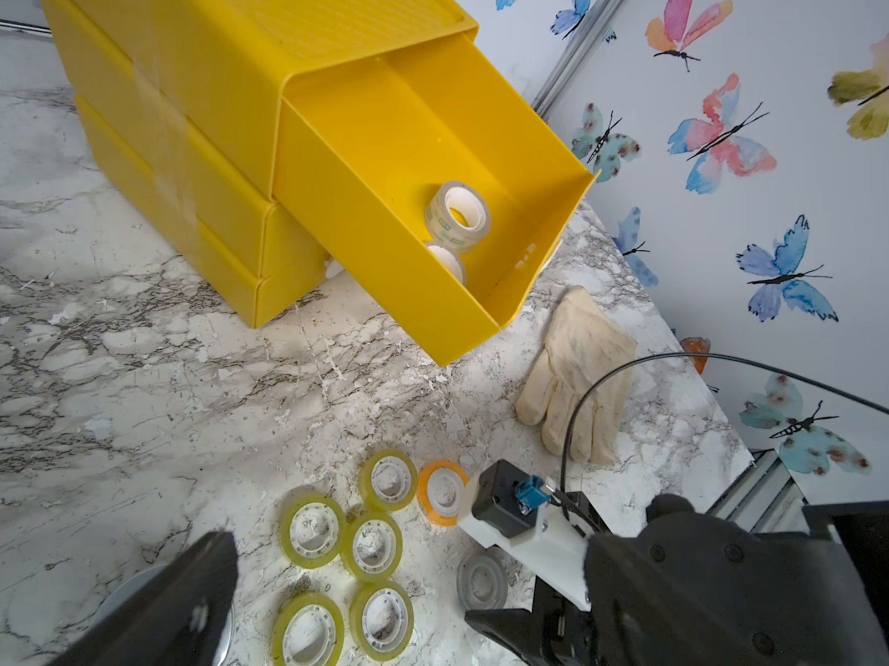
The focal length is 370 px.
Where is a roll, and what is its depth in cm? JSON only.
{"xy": [458, 237], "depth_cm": 25.7}
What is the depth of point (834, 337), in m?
0.524
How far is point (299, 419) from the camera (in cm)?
32.2
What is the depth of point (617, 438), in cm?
46.7
